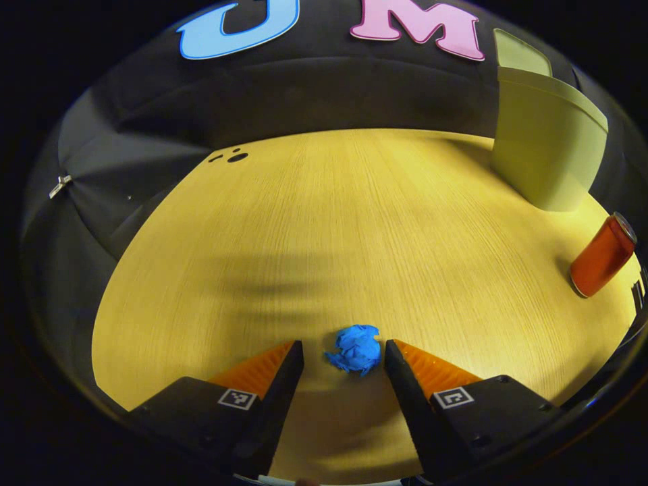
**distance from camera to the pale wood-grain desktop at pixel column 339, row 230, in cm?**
23.3

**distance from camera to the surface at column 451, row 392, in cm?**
5.9

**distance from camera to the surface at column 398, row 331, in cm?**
14.6

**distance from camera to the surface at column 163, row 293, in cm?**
19.5

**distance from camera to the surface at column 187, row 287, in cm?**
20.0

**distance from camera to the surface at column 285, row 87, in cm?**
36.4

